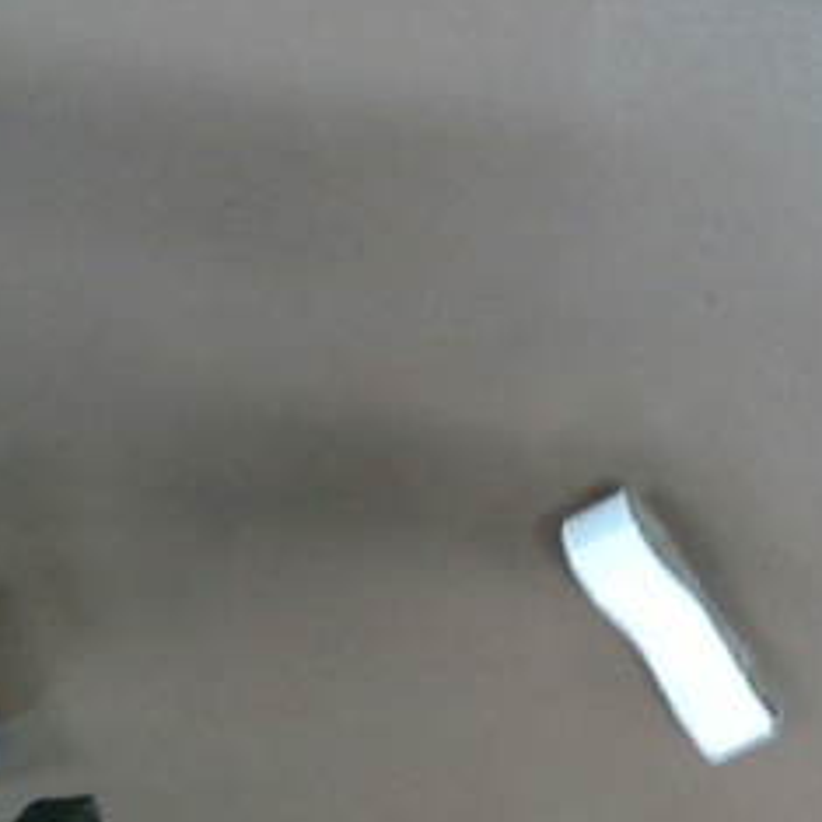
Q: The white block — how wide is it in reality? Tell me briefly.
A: Looks like 0.9 inches.
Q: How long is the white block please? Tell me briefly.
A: Estimated 3.0 inches.
